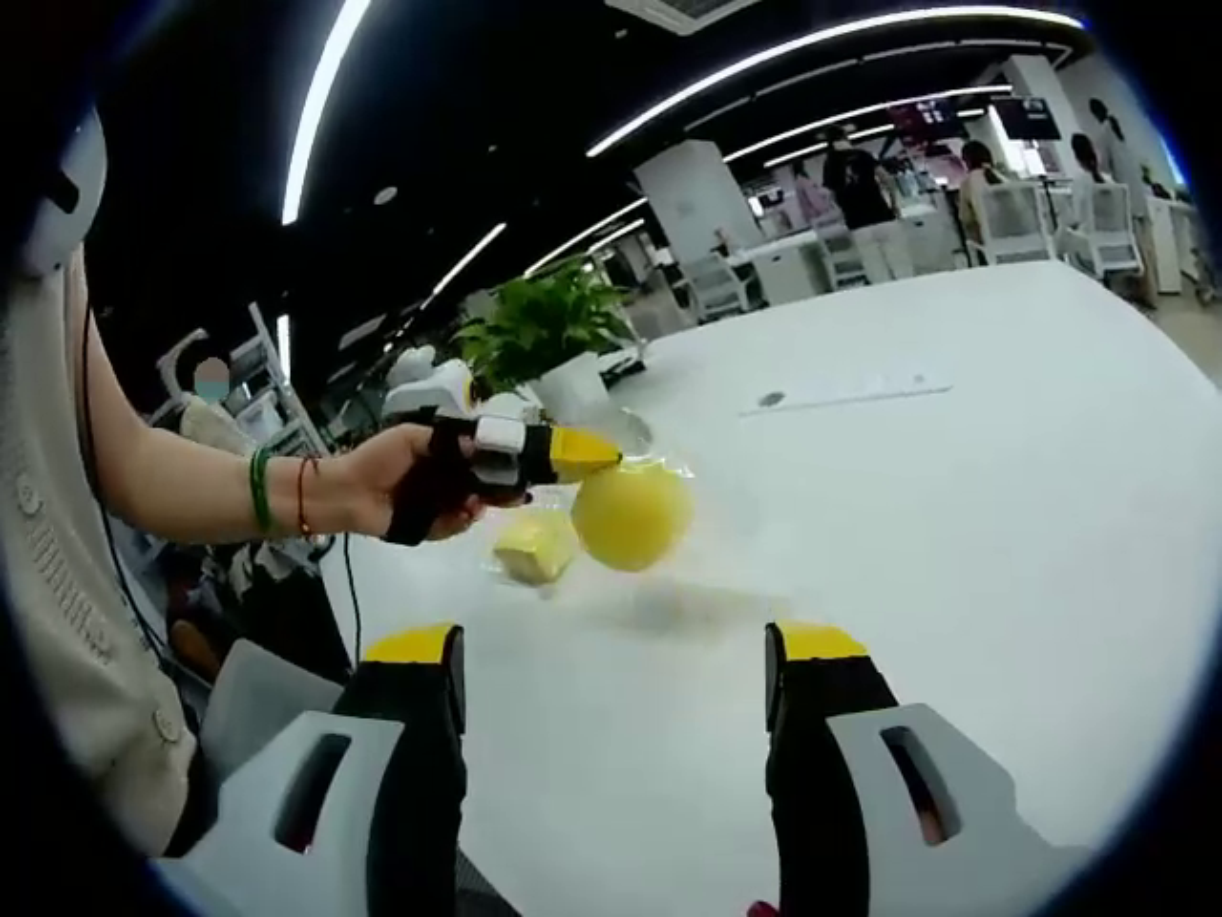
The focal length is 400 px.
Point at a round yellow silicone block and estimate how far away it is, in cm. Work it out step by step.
Pixel: (634, 507)
Edges: (573, 516), (690, 516)
Apparent size = 690 − 573 = 117 px
Physical size ≈ 7.8 cm
Distance from the camera = focal length × physical size ÷ apparent size = 400 × 7.8 ÷ 117 = 26.7 cm
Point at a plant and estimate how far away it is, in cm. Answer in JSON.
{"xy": [554, 316], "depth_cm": 76.1}
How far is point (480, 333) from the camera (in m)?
0.80
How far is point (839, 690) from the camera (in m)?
0.07
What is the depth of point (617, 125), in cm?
324.8
